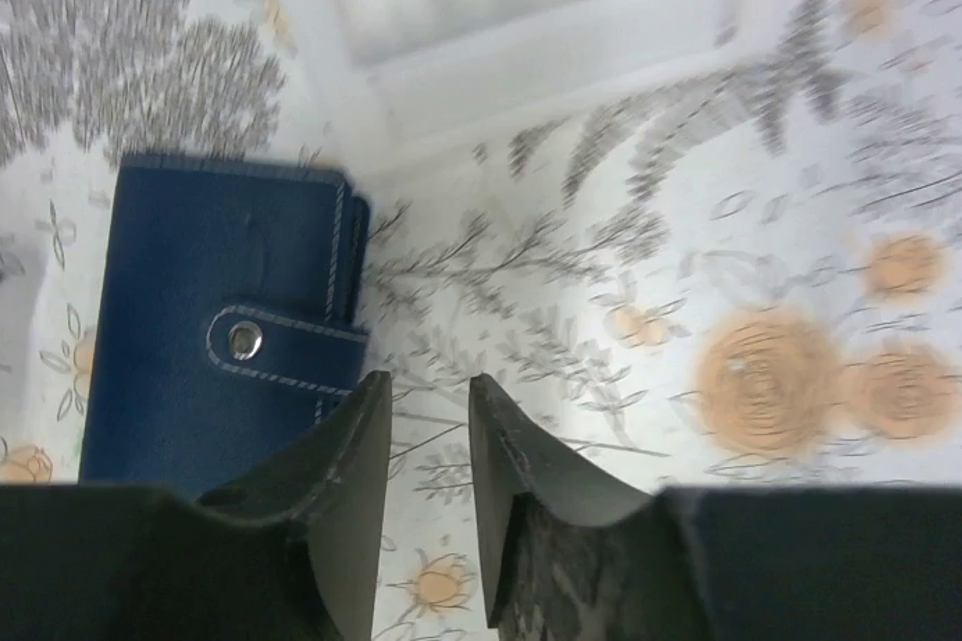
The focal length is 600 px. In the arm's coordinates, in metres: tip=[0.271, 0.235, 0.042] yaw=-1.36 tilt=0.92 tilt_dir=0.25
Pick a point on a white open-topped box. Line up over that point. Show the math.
White open-topped box: at (453, 57)
Where the gripper would land: (437, 377)
Error right in the picture ≈ 0.007 m
Error up in the picture ≈ 0.079 m
Picture right, in the arm's axes = (cos(yaw), sin(yaw)) = (cos(-1.36), sin(-1.36)) = (0.209, -0.978)
Picture up, in the arm's axes = (-sin(yaw), cos(yaw)) = (0.978, 0.209)
Move = error right × picture right + error up × picture up = 0.007 × (0.209, -0.978) + 0.079 × (0.978, 0.209) = (0.079, 0.010) m
Target = tip + move = (0.271, 0.235) + (0.079, 0.010) = (0.350, 0.245) m
Length of the move = √(0.079² + 0.010²) = 0.080 m
Lined up to begin with (within 0.02 m)? 0.080 ≥ 0.02, so no
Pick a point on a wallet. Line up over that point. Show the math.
Wallet: at (228, 338)
Where the gripper would land: (437, 377)
Error right in the picture ≈ -0.058 m
Error up in the picture ≈ 0.012 m
Picture right, in the arm's axes = (cos(yaw), sin(yaw)) = (cos(-1.36), sin(-1.36)) = (0.209, -0.978)
Picture up, in the arm's axes = (-sin(yaw), cos(yaw)) = (0.978, 0.209)
Move = error right × picture right + error up × picture up = -0.058 × (0.209, -0.978) + 0.012 × (0.978, 0.209) = (0.000, 0.059) m
Target = tip + move = (0.271, 0.235) + (0.000, 0.059) = (0.271, 0.294) m
Length of the move = √(0.000² + 0.059²) = 0.059 m
Lined up to begin with (within 0.02 m)? 0.059 ≥ 0.02, so no
